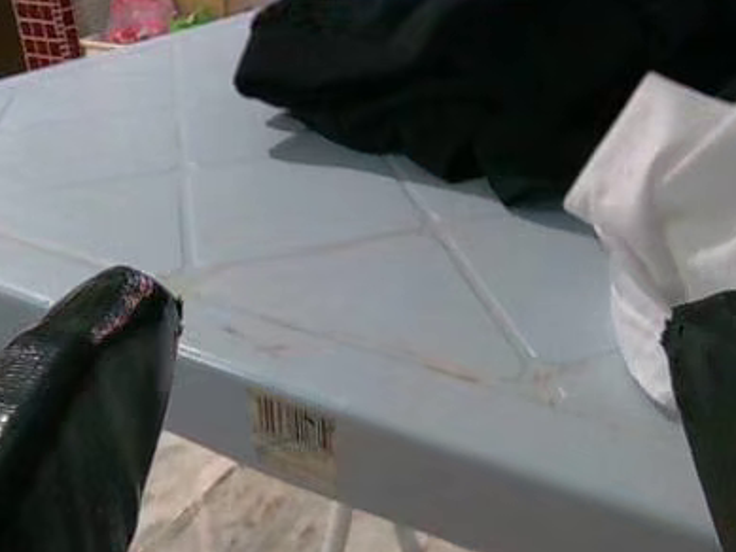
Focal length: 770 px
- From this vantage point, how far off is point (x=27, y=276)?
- Approximately 30.2 cm
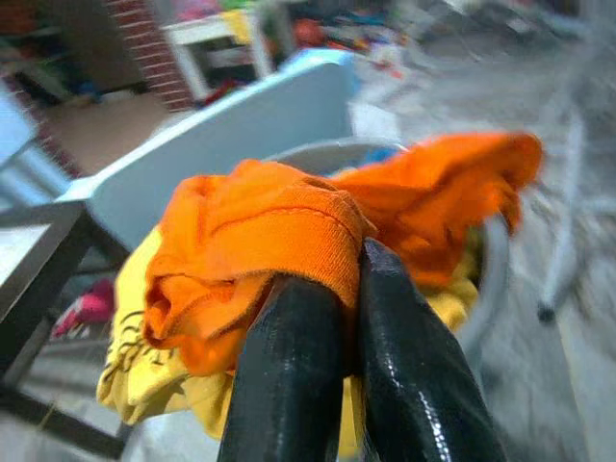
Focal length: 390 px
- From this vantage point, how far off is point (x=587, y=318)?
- Approximately 85.7 cm
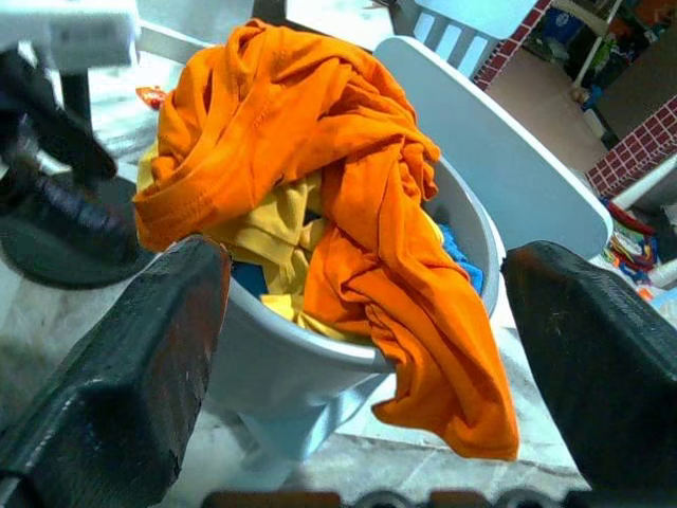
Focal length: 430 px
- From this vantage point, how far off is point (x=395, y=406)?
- Approximately 31.7 cm
